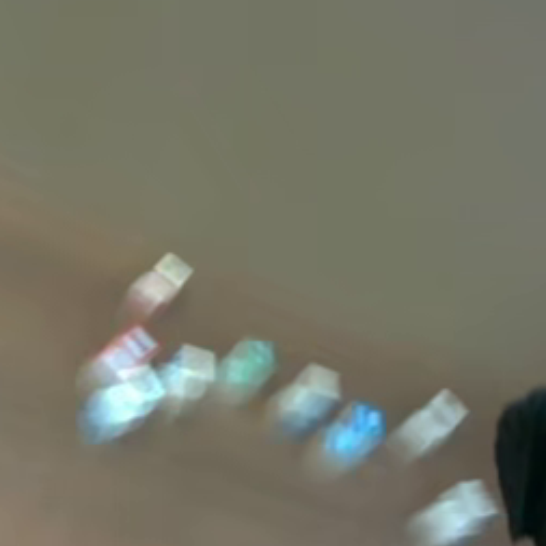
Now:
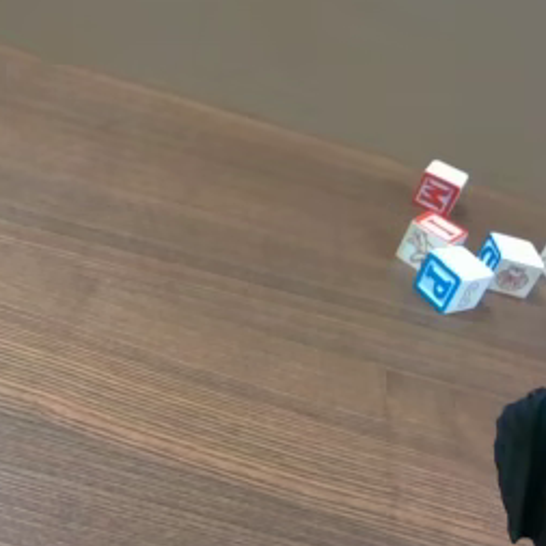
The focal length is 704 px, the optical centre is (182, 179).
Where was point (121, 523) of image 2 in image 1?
out of view
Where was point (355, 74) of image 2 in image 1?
[102, 177]
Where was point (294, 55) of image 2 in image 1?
[48, 154]
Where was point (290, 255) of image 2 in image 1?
out of view
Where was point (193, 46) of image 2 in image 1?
out of view
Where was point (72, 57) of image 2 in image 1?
out of view
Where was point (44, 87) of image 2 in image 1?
out of view
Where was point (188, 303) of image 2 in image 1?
out of view
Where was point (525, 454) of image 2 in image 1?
on the gripper
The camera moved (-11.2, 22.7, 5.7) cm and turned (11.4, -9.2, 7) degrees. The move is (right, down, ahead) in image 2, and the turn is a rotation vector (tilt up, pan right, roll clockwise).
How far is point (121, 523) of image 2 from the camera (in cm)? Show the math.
Match in image 1: out of view, so can't triangulate
Estimated depth ≈ 27.0 cm
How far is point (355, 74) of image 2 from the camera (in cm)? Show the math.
Match in image 1: (102, 177)
Lens distortion: small
With the camera's turn undone = (102, 177) rotated by (-11.4, 9.2, -7) degrees = (224, 321)
Shift in y = 321 − 74 = 247 px
Pixels from centre = 321 − 179 = 142 px
Depth = (focal length × move down − pixels from centre × move ahead) ÷ shift = (704 × 22.7 − 142 × 5.7) ÷ 247 = (15980.8 − 809.4) ÷ 247 = 15171.4 ÷ 247 = 61.4 cm
